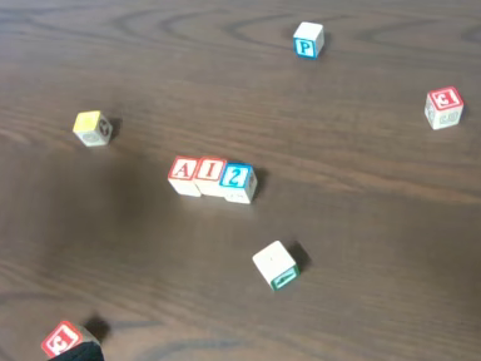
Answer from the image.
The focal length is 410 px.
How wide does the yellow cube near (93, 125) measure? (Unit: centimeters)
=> 4.5
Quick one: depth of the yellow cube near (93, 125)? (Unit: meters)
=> 0.495
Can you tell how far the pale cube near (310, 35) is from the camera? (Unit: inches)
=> 20.4
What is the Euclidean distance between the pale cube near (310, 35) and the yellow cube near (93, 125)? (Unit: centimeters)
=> 29.3
